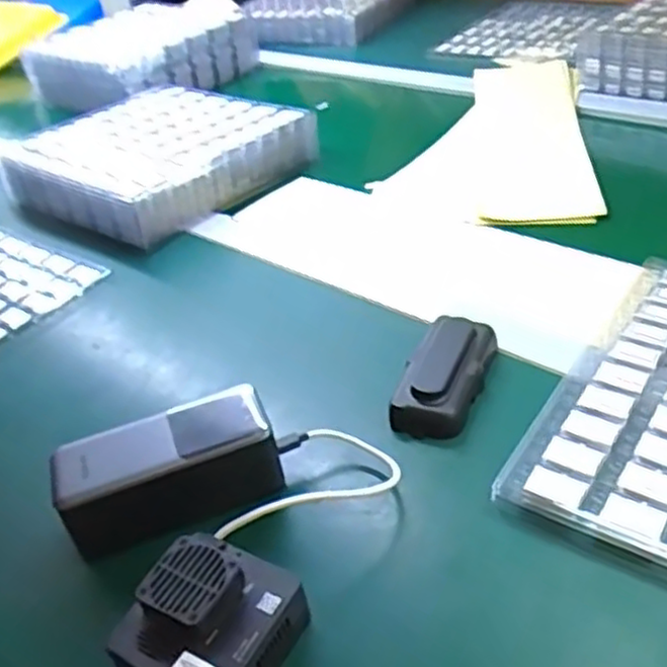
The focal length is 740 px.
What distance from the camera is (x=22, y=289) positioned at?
2.270ft

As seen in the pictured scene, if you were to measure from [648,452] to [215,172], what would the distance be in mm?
506

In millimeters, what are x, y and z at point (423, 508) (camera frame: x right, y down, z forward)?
(53, 103, 434)

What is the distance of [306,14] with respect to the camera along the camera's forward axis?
1222 millimetres

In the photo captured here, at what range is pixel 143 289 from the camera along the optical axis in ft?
2.198

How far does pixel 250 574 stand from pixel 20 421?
0.259 meters

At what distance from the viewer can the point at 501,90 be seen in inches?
35.06

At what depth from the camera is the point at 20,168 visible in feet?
2.591

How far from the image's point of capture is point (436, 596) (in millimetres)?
383

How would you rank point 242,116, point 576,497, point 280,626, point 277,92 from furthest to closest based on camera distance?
point 277,92 > point 242,116 > point 576,497 > point 280,626

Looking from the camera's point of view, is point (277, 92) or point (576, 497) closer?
point (576, 497)

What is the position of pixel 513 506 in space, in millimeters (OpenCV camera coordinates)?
(104, 100, 426)

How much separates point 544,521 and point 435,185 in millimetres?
413

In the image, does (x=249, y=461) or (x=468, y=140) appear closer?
(x=249, y=461)

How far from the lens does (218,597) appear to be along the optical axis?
0.353m

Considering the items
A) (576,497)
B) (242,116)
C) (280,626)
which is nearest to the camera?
(280,626)

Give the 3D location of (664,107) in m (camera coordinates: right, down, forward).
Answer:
(0.374, -0.255, 0.849)

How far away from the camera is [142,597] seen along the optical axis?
0.357 meters

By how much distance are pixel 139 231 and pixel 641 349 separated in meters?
0.462

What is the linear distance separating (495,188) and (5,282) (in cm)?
48.4

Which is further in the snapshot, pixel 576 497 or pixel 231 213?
pixel 231 213

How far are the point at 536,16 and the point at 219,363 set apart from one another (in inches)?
34.34

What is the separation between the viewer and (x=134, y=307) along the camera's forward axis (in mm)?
645
